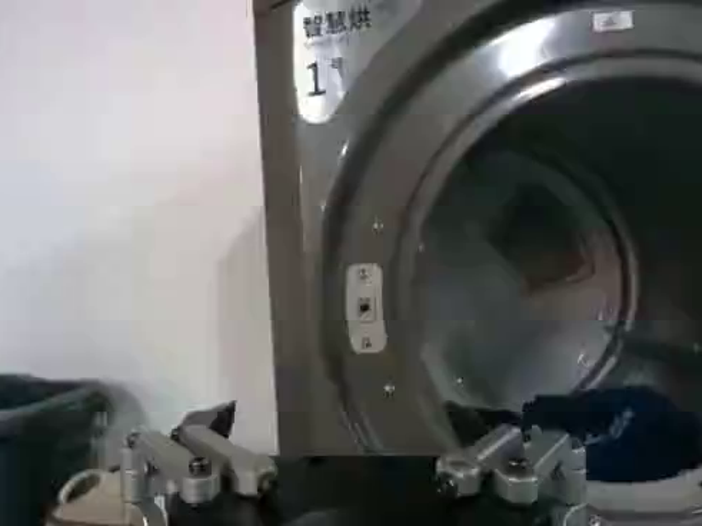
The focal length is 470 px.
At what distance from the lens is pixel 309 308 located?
6.9cm

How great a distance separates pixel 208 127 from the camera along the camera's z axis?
18.9 cm

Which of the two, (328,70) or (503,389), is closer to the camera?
(328,70)

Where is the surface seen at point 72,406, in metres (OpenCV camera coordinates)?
(-0.102, 0.053, 0.164)

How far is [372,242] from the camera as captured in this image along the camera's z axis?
71 millimetres

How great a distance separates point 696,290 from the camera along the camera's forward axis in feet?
0.482

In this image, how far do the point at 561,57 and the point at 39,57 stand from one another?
0.216 m

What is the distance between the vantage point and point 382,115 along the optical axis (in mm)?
70

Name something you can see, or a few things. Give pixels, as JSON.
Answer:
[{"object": "clothes", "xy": [615, 429]}]

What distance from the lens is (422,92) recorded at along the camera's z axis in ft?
0.232

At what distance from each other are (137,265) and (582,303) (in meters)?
0.169

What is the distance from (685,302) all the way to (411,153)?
0.125 m

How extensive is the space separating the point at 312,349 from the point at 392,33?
0.047 m

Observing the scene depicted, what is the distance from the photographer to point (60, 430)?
16.1 centimetres

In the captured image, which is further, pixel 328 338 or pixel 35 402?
pixel 35 402

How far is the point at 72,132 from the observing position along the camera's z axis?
0.632ft

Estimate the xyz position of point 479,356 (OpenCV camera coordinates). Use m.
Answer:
(0.045, 0.033, 0.171)

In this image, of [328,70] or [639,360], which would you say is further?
[639,360]
